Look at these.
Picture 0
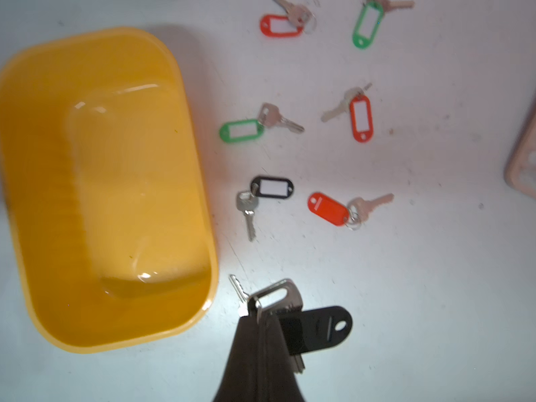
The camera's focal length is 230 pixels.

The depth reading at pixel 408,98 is 25.8 cm.
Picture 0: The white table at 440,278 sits 26.0 cm from the camera.
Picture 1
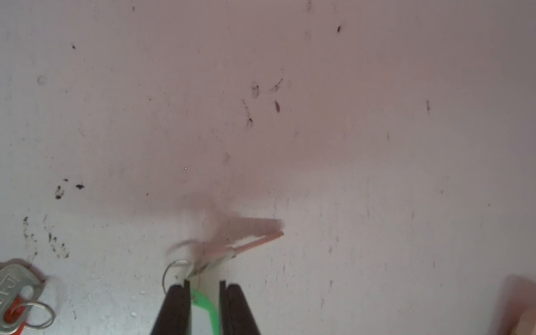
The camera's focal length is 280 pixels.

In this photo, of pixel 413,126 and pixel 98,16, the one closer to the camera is pixel 98,16.
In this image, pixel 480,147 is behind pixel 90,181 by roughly 8.8 cm.
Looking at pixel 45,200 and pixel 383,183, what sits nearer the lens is pixel 45,200.
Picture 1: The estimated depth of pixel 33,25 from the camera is 10.0 cm.
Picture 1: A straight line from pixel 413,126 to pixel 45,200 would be 20.0 cm long.
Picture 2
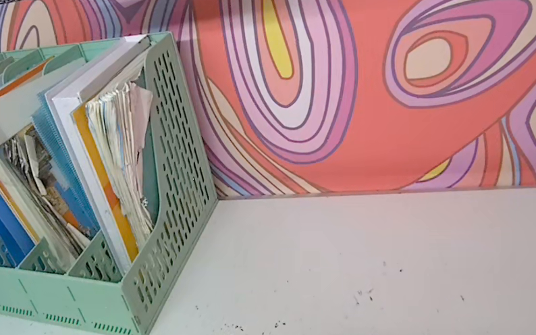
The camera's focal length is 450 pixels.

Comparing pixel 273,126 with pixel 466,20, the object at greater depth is pixel 273,126.
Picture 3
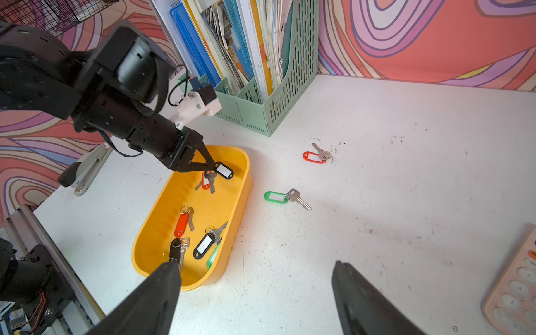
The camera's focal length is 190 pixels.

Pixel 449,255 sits 26.7 cm from the camera.
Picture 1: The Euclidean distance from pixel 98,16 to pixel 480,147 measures 23.1 cm.
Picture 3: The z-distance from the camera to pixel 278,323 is 27.0 cm.
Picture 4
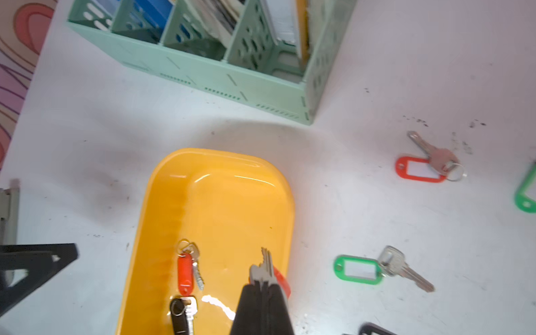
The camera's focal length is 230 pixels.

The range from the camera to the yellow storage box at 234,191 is 28.6 cm.
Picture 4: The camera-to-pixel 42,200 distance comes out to 37.6 cm.
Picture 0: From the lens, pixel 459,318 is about 26.1 cm away.
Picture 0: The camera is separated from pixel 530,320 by 26.3 cm.
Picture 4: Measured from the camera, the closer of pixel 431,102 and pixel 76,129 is pixel 431,102.
